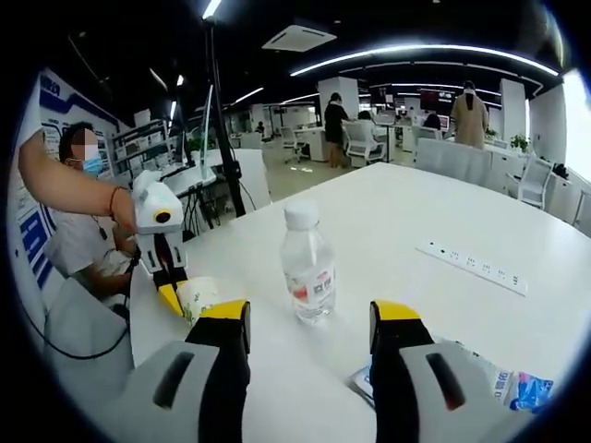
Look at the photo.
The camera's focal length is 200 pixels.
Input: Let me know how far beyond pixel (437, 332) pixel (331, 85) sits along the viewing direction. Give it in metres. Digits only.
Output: 4.27
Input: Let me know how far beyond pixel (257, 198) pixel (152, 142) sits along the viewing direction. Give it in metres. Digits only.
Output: 0.96
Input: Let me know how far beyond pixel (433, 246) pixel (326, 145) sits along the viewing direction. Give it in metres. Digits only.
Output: 3.74
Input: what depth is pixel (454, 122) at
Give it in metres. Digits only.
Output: 1.80
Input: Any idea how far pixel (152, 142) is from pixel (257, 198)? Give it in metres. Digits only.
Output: 3.34
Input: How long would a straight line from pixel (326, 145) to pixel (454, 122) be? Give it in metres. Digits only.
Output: 2.77
